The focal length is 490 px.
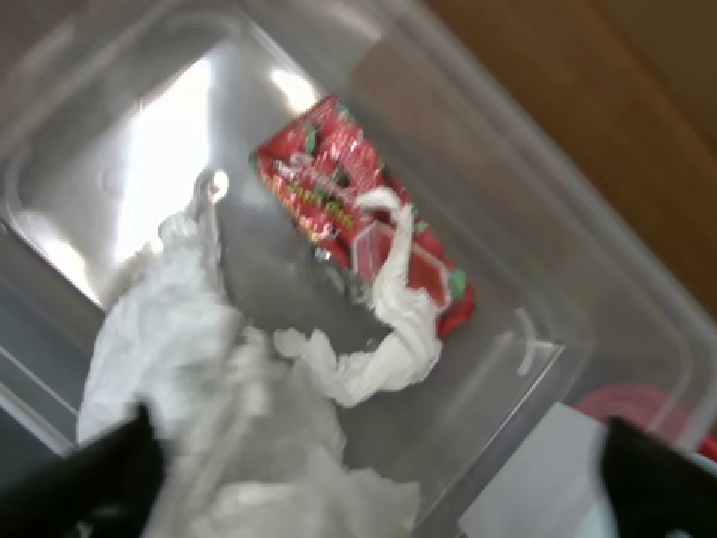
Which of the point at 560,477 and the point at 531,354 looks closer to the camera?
the point at 560,477

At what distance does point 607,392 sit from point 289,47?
0.237 meters

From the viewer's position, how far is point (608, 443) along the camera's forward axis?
0.297 feet

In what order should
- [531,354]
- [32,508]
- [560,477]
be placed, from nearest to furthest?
[32,508] < [560,477] < [531,354]

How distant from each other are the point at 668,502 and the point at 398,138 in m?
0.206

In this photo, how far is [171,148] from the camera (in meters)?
0.254

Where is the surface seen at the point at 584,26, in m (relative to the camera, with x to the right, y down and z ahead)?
(0.145, -0.155, 0.301)

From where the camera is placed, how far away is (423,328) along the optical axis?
242 mm

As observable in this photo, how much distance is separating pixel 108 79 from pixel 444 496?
0.280 metres

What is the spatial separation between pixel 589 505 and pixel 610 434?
121 millimetres

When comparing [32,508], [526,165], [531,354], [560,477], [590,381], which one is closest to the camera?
[32,508]

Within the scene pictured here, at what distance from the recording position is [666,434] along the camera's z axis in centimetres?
18.1

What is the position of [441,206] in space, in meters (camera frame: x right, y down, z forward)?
(0.046, -0.035, 0.269)

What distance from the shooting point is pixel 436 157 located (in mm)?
247

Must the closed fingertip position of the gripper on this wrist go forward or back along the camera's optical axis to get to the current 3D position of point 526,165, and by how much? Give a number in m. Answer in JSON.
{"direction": "forward", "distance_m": 0.085}

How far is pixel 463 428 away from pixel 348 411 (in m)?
0.066

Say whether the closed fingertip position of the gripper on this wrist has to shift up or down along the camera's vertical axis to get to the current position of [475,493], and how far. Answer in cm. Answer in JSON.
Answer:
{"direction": "down", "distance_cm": 8.2}

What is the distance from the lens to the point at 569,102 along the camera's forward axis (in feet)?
0.976

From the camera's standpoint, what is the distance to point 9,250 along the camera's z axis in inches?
9.58

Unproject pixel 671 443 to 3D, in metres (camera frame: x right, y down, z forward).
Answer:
(0.120, 0.067, 0.178)

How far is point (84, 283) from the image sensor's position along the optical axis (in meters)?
0.247

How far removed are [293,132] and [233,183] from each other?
0.041 meters

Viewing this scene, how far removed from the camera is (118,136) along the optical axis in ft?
0.824

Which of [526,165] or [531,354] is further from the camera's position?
[531,354]

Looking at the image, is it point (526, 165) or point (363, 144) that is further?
point (363, 144)

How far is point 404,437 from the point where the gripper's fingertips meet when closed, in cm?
18.1

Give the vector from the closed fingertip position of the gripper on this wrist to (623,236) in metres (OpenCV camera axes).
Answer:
(0.099, -0.046, 0.086)
